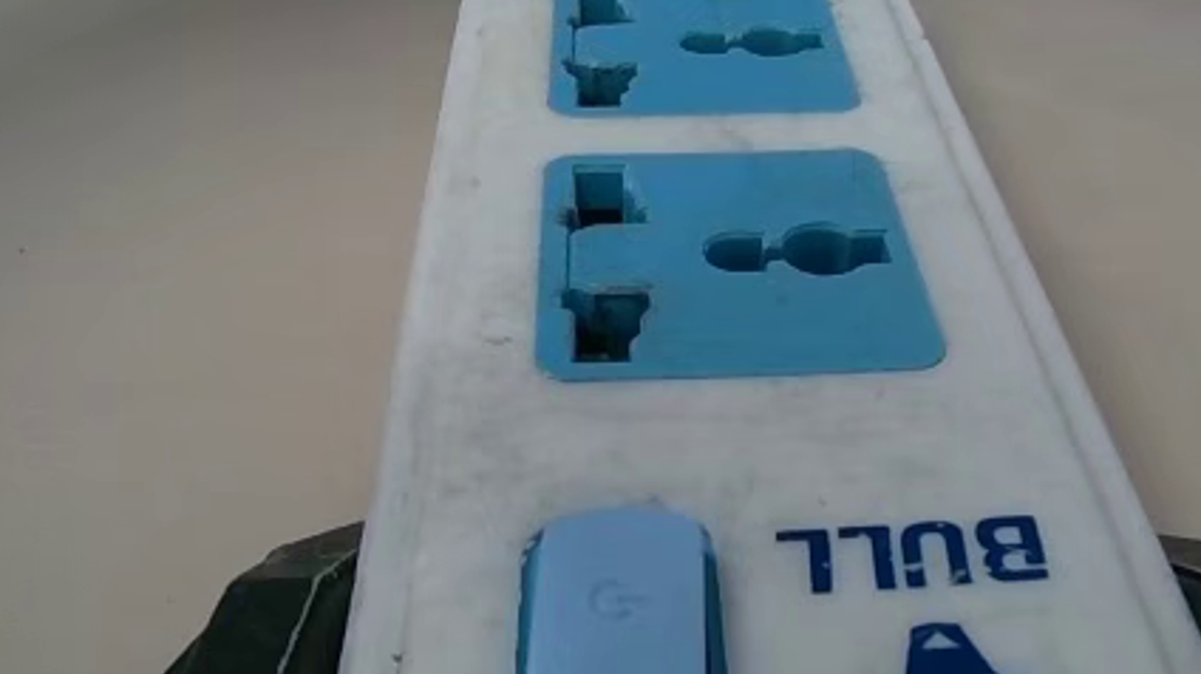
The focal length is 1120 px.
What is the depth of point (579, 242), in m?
0.097
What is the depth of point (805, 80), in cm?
12.0
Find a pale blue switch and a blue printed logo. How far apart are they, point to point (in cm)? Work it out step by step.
Pale blue switch: pixel (616, 672), depth ≈ 6.4 cm
Blue printed logo: pixel (941, 666), depth ≈ 6.7 cm
Difference across the image ≈ 1.9 cm
Depth difference = 6.7 - 6.4 = 0.3 cm
Straight-line distance = √(difference across the image² + depth difference²) = √(1.9² + 0.3²) = 1.9 cm
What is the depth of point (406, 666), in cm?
6.7
